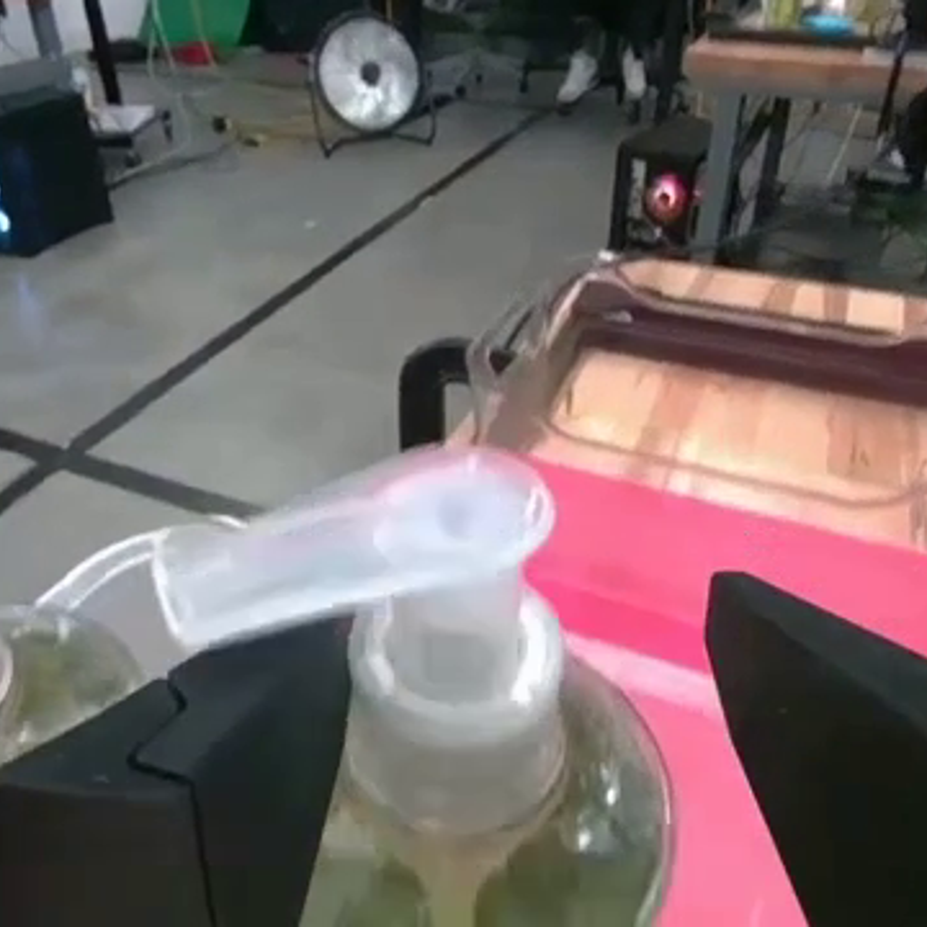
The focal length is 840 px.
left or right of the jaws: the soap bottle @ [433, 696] left
